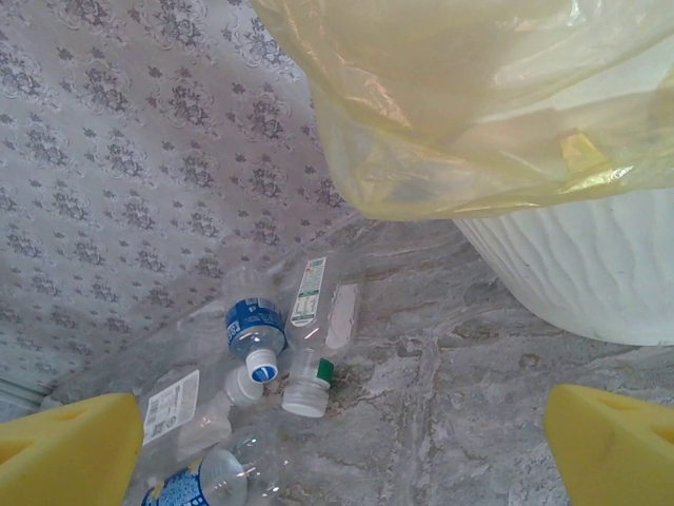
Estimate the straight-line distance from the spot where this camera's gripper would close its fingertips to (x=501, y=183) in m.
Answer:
0.098

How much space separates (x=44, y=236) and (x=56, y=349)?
0.296m

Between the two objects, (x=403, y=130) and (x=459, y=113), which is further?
(x=403, y=130)

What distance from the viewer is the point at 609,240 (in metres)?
0.184

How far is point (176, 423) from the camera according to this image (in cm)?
42.7

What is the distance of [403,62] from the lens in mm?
126

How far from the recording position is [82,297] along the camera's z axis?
667 millimetres

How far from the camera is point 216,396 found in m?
0.417

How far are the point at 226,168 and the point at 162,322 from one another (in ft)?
1.130

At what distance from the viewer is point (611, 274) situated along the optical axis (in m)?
0.207

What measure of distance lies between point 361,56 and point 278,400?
379mm

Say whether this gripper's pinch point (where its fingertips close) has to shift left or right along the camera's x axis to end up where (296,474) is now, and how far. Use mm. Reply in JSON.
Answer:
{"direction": "left", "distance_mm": 39}

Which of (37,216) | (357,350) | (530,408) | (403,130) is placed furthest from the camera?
(37,216)

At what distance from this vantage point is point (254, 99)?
0.459m

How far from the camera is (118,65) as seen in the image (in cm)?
42.6

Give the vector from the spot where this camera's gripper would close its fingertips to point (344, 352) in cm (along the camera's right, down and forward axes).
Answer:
(0.6, 6.5, 32.6)

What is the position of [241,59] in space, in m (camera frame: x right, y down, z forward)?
(-0.101, -0.203, 0.429)

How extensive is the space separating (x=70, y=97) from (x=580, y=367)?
55.0cm

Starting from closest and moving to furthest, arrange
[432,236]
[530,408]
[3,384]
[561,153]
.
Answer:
1. [561,153]
2. [530,408]
3. [432,236]
4. [3,384]

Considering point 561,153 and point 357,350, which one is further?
point 357,350

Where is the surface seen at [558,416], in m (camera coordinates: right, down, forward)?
(0.048, 0.035, 0.088)

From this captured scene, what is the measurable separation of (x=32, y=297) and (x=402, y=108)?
0.744 metres

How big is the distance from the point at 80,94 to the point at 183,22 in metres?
0.146

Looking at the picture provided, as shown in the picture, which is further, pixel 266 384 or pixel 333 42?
pixel 266 384

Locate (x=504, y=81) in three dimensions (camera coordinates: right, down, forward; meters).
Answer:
(0.047, -0.048, 0.115)

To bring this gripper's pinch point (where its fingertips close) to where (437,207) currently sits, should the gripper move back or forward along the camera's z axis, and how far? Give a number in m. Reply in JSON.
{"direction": "forward", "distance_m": 0.069}

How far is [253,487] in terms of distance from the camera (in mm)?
388
